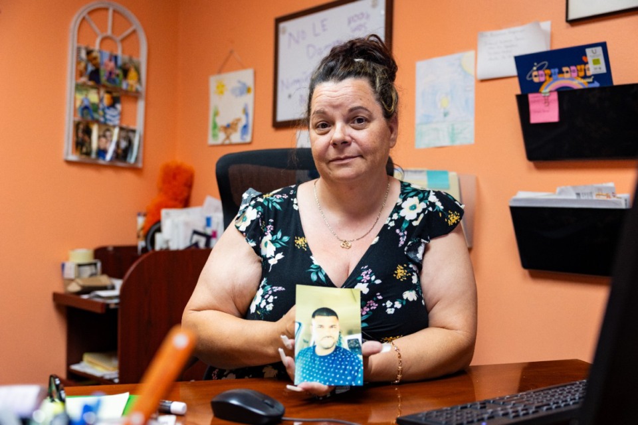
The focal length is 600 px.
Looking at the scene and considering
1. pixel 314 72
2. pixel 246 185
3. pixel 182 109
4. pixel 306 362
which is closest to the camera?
pixel 306 362

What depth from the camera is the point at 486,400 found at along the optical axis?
0.79 meters

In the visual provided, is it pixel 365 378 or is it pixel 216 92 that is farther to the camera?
pixel 216 92

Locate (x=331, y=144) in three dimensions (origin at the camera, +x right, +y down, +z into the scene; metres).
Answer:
(0.03, -0.15, 1.28)

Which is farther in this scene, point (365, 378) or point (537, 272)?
point (537, 272)

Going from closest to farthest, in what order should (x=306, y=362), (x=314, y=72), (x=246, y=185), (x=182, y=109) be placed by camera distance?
1. (x=306, y=362)
2. (x=314, y=72)
3. (x=246, y=185)
4. (x=182, y=109)

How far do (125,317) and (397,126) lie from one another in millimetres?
1341

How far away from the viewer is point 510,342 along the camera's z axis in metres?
1.85

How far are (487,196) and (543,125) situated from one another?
0.95 feet

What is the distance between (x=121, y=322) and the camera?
220 cm

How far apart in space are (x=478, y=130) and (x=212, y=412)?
1.42m

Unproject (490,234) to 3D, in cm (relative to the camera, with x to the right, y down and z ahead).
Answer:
(55, 7, 190)

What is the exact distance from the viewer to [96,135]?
2734 mm

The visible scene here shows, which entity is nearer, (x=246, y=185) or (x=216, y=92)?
(x=246, y=185)

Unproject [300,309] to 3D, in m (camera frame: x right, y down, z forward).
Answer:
(-0.03, 0.14, 0.86)

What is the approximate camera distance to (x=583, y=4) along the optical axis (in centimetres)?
169

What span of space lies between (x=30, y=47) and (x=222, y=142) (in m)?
0.91

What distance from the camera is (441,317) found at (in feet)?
3.96

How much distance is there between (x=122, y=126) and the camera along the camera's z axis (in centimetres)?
284

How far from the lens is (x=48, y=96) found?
102 inches

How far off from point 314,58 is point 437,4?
0.61 meters

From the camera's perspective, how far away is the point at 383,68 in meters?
1.36

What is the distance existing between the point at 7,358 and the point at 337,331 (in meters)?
2.13
